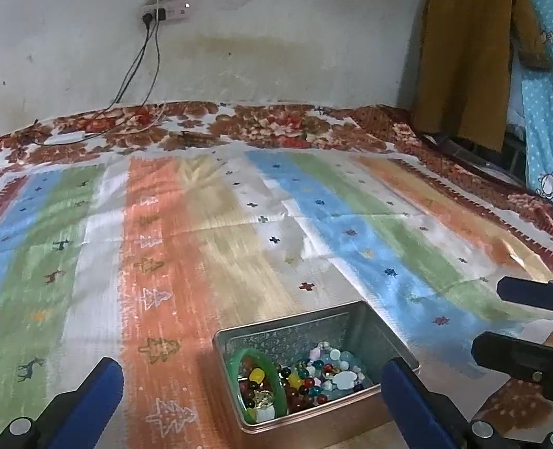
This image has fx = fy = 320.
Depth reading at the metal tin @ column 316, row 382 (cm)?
Roughly 25.7 cm from the viewpoint.
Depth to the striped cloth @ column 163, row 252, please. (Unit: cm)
It's about 44.0 cm away.
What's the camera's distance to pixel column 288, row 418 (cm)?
16.6 cm.
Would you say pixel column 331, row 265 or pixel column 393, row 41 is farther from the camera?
Probably pixel column 393, row 41.
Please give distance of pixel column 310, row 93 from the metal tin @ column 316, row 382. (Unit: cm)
About 126.4 cm apart.
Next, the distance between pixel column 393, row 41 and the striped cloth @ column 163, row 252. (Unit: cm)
Just about 145.7 cm.
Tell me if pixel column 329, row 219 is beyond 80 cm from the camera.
No
